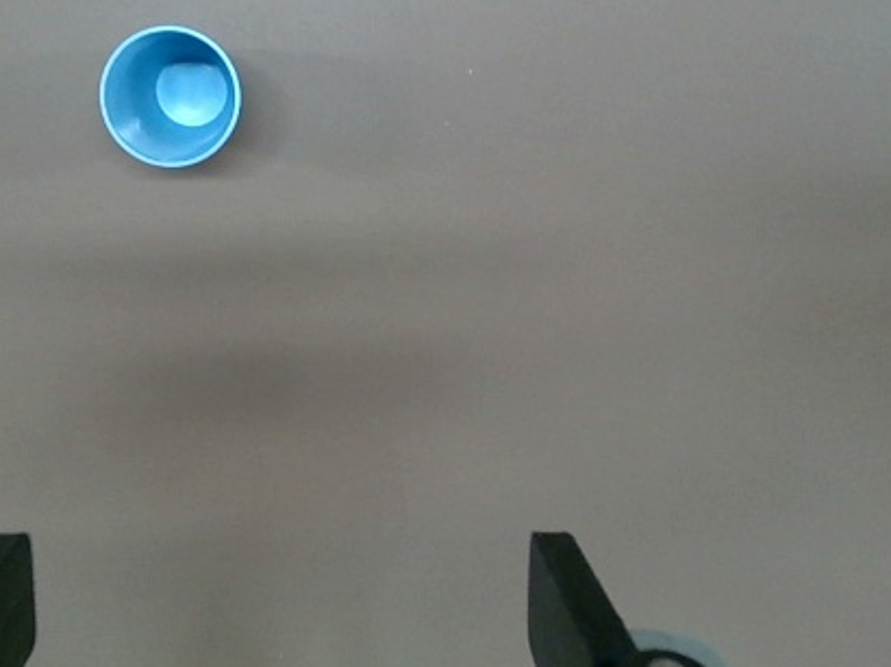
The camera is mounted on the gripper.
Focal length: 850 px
the light-blue cup distance from fingertips	17 inches.
